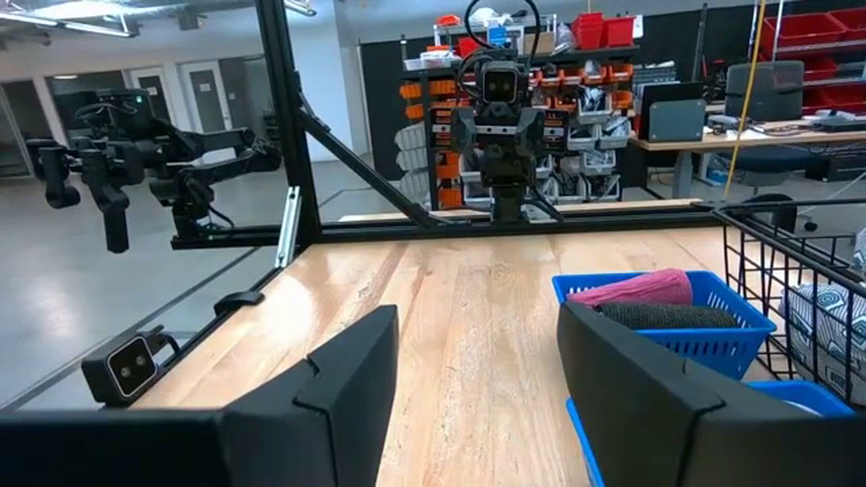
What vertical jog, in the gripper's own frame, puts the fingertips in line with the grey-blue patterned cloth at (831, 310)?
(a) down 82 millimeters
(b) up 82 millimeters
a
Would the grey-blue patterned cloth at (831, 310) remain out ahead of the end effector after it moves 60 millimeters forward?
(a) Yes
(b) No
a
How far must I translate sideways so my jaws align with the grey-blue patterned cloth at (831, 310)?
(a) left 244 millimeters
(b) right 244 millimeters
b
